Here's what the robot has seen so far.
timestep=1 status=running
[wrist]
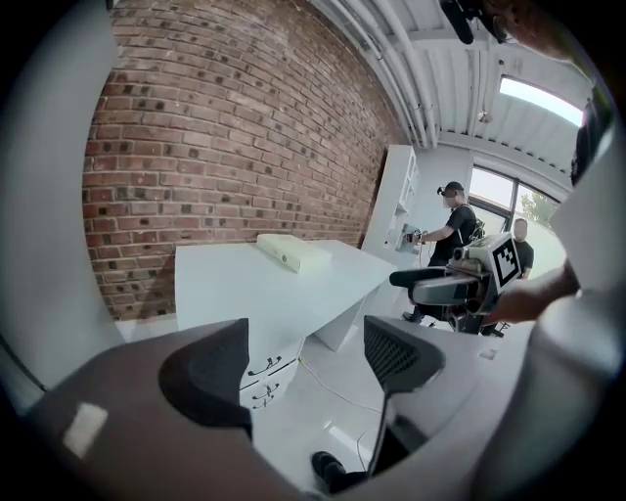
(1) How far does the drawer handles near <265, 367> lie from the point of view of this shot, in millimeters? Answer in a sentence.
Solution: The drawer handles near <265, 367> lies at roughly 380 millimetres from the camera.
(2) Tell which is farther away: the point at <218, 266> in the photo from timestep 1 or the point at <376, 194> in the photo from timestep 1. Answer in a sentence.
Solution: Comparing the point at <218, 266> in the photo from timestep 1 with the point at <376, 194> in the photo from timestep 1, the object at greater depth is the point at <376, 194> in the photo from timestep 1.
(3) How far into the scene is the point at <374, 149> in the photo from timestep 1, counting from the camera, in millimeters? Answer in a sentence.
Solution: The distance from the camera to the point at <374, 149> in the photo from timestep 1 is 1323 millimetres.
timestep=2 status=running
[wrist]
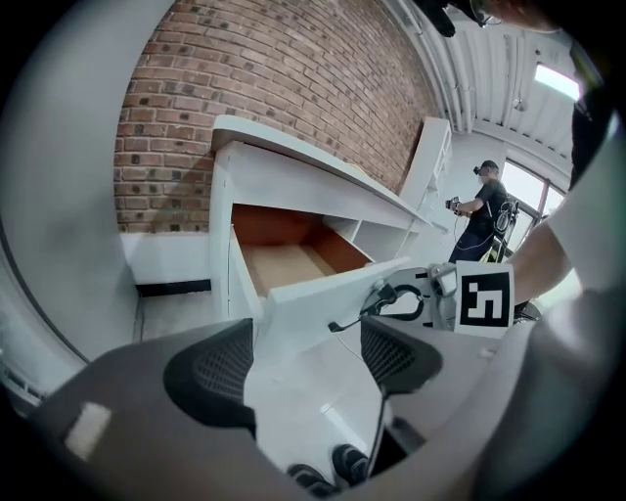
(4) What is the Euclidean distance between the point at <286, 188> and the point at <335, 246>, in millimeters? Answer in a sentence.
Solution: The distance separating the point at <286, 188> and the point at <335, 246> is roughly 250 millimetres.
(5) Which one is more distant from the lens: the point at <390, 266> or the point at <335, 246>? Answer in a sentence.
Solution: In terms of distance to the camera, between the point at <390, 266> and the point at <335, 246> the larger belongs to the point at <335, 246>.
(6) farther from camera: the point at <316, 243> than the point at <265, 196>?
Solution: Yes.
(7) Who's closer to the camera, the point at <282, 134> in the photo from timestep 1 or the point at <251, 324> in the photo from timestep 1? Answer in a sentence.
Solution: Out of the point at <282, 134> in the photo from timestep 1 and the point at <251, 324> in the photo from timestep 1, closest to the camera is the point at <251, 324> in the photo from timestep 1.
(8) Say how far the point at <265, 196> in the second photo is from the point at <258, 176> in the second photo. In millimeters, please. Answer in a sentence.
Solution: distance from the point at <265, 196> in the second photo to the point at <258, 176> in the second photo is roughly 31 millimetres
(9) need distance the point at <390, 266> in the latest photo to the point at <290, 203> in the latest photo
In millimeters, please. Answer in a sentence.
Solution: The actual distance between the point at <390, 266> in the latest photo and the point at <290, 203> in the latest photo is close to 185 millimetres.
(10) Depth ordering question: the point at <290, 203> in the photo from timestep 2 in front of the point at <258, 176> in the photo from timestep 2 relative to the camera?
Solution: No.
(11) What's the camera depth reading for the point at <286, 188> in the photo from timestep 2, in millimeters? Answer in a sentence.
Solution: The point at <286, 188> in the photo from timestep 2 appears at a camera distance of 217 millimetres.
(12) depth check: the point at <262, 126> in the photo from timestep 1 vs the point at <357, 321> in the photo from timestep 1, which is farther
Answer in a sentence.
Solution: Ranking the point at <262, 126> in the photo from timestep 1 and the point at <357, 321> in the photo from timestep 1 by depth, the farther comes out as the point at <357, 321> in the photo from timestep 1.
